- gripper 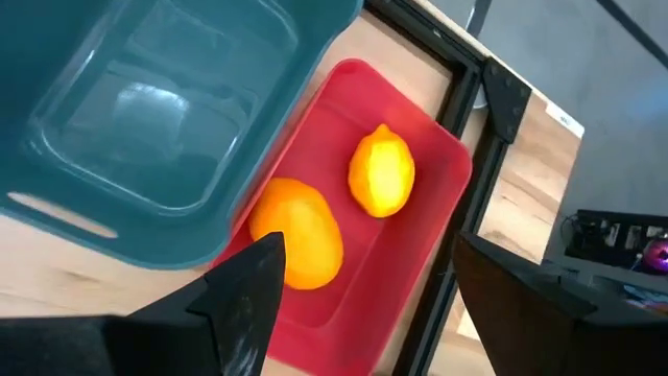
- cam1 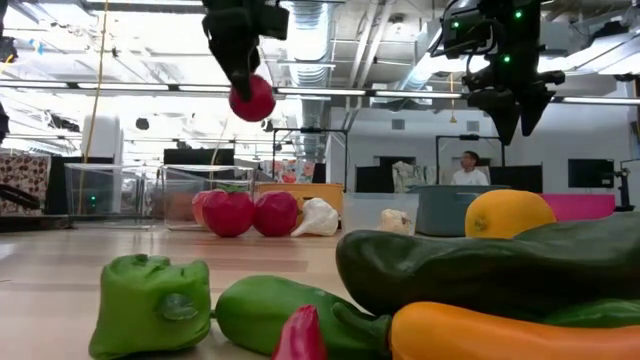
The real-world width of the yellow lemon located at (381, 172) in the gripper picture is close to 5.6cm.
